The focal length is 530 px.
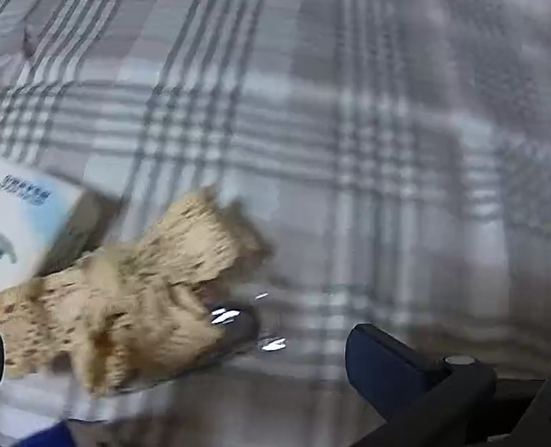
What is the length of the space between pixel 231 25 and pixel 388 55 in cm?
9.8

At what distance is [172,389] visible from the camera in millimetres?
200

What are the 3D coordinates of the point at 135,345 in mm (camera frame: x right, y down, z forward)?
(-49, 44, 185)

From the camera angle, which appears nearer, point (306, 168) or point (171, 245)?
point (171, 245)

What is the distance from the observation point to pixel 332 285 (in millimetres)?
223

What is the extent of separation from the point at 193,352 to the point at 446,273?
0.117 meters

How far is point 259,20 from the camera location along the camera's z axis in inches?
12.58

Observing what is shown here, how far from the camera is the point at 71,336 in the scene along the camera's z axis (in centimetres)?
18.5

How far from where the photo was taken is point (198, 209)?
210 mm

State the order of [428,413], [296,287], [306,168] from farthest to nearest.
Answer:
[306,168]
[296,287]
[428,413]

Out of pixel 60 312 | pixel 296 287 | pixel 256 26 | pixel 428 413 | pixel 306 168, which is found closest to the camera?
pixel 428 413

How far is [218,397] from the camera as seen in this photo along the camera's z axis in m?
0.198

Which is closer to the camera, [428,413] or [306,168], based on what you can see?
[428,413]

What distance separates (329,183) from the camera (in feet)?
0.821

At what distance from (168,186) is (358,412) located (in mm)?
132

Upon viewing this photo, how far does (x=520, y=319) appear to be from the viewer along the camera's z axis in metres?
0.225

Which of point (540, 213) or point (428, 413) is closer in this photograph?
point (428, 413)

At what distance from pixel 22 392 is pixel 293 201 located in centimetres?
14.5

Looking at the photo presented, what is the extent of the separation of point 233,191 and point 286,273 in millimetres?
47

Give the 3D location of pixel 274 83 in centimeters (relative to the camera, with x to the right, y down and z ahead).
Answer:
(0.1, -7.5, 28.3)

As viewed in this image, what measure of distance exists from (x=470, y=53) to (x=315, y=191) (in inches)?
6.61

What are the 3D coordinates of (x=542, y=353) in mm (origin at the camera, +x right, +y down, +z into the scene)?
(124, 59, 218)

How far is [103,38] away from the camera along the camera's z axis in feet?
0.998
